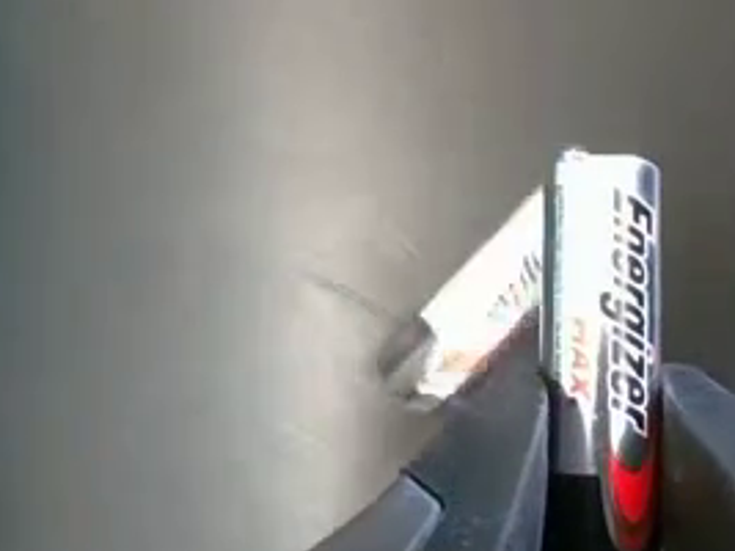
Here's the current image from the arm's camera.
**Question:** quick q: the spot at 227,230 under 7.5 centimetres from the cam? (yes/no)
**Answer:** No

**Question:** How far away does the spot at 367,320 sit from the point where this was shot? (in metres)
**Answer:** Around 0.160 metres

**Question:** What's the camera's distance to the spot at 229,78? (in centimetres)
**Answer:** Around 16.8 centimetres

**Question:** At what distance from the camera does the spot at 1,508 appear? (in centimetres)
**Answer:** Around 17.8 centimetres

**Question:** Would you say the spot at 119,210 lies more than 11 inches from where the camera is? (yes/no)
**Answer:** No

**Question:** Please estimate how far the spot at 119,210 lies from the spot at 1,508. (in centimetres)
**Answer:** Around 5.9 centimetres

